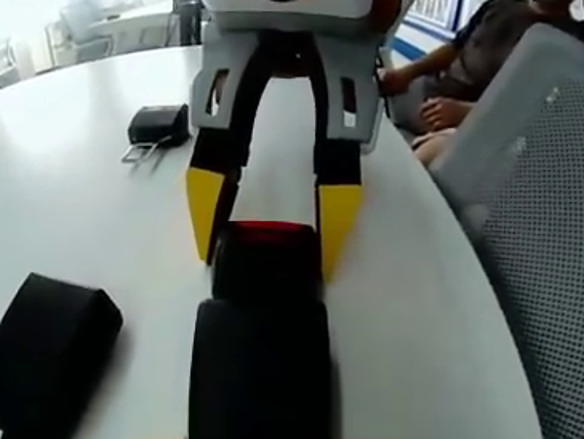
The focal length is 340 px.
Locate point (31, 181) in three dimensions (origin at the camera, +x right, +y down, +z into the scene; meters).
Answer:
(-0.226, -0.045, 0.235)

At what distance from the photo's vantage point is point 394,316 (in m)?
0.17

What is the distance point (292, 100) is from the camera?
37.9 centimetres

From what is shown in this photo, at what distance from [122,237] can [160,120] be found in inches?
4.75

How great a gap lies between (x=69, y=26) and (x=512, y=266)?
8.512ft

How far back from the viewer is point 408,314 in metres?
0.17

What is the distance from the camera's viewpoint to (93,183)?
23.2cm

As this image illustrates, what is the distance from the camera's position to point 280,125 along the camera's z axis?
32.0 centimetres

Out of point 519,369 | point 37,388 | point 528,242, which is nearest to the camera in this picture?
point 37,388

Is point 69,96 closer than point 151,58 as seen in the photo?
Yes

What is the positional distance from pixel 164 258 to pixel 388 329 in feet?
0.41

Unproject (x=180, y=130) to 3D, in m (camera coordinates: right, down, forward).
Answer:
(-0.092, -0.078, 0.271)

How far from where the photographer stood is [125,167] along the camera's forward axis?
0.25m

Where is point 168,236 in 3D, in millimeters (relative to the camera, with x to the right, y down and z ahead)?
(-73, 9, 193)

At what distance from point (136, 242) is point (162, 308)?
0.174ft

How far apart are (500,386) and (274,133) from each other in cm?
26.4

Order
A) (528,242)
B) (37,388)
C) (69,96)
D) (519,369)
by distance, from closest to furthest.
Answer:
1. (37,388)
2. (519,369)
3. (528,242)
4. (69,96)

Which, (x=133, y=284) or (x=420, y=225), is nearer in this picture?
(x=133, y=284)

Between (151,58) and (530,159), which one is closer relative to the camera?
(530,159)

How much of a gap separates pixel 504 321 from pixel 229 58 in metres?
0.22

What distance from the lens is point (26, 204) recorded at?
0.21 meters

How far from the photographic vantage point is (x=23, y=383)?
0.293ft

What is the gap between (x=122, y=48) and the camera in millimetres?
1894
